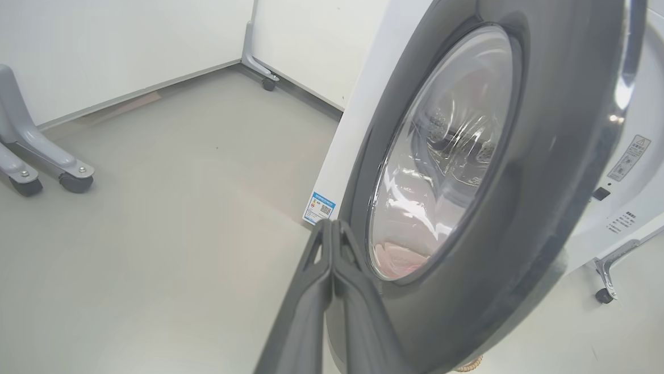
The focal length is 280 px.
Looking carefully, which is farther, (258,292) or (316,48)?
(316,48)

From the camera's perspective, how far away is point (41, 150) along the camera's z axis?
586 mm

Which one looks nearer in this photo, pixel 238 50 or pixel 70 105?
pixel 70 105

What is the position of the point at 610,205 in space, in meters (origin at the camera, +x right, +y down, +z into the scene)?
(0.496, 0.033, 0.479)

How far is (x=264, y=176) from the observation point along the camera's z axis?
84.5 centimetres

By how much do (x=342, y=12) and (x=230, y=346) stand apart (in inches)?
43.08

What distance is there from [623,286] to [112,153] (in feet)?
6.590

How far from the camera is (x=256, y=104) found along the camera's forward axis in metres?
1.102

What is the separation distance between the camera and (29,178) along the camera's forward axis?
54.4cm

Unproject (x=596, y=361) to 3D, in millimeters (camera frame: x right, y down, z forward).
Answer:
(871, 572, 852)

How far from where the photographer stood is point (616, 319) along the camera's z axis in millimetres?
1022

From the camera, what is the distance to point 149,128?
796 millimetres

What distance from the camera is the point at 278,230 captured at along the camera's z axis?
0.720 metres

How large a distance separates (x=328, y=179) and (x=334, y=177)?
2.4cm

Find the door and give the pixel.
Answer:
[538,236]

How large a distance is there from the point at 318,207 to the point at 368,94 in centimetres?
33.4

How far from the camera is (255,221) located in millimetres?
702
